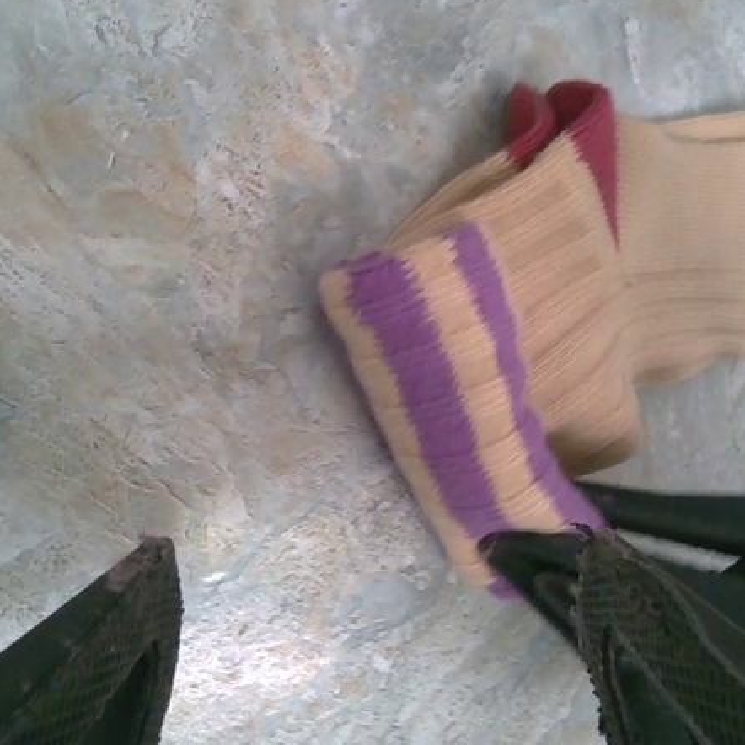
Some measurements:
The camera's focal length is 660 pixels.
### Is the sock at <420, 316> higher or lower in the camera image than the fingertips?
In the camera image, the sock at <420, 316> appears higher than the fingertips.

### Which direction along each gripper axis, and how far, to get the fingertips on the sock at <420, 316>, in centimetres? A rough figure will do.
1 cm right, 2 cm up and 5 cm forward to get there.

